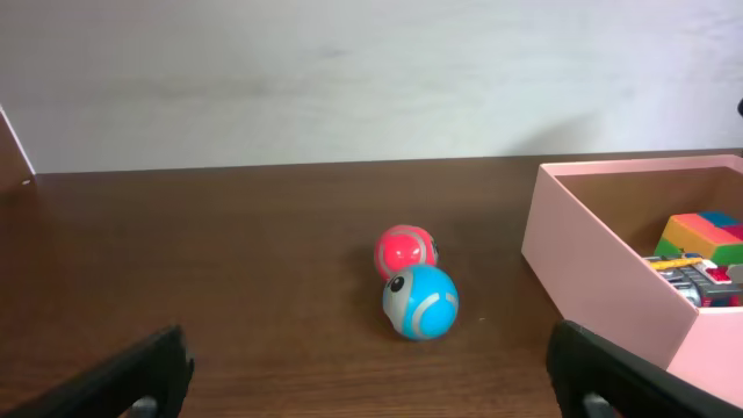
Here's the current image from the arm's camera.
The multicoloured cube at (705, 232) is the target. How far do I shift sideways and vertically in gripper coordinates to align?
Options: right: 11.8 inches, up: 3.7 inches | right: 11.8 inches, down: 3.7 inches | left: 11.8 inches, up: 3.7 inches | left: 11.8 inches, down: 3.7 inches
right: 11.8 inches, down: 3.7 inches
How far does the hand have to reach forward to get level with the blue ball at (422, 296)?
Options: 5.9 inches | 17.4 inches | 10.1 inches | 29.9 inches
5.9 inches
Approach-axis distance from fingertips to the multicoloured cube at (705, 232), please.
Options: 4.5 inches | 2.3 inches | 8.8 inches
8.8 inches
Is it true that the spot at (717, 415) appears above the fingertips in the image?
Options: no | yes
no
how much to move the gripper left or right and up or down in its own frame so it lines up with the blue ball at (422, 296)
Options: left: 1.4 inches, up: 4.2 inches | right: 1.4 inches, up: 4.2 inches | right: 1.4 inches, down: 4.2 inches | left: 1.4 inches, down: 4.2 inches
right: 1.4 inches, down: 4.2 inches
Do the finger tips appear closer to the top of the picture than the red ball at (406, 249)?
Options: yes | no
no
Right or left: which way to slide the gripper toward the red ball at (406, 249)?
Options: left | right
right
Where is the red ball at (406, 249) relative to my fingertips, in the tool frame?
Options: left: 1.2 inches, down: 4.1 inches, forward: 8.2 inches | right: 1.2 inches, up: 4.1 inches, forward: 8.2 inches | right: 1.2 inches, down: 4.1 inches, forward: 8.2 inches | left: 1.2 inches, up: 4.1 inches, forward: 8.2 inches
right: 1.2 inches, down: 4.1 inches, forward: 8.2 inches
